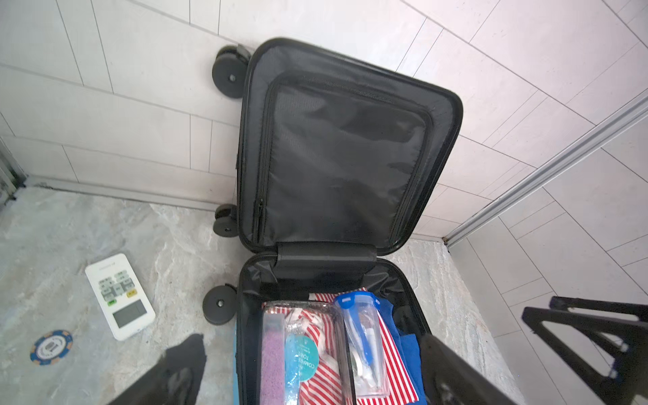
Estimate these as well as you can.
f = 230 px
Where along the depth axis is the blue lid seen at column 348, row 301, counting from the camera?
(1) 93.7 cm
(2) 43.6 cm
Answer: (2) 43.6 cm
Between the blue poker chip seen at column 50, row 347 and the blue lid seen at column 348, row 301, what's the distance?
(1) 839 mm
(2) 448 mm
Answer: (2) 448 mm
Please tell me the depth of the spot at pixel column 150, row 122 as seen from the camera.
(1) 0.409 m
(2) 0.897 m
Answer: (1) 0.409 m
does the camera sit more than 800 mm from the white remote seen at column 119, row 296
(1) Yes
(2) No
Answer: (2) No
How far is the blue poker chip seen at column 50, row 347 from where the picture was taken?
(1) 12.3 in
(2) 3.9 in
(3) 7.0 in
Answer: (1) 12.3 in
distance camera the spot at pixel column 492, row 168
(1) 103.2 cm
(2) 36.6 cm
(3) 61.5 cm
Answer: (3) 61.5 cm
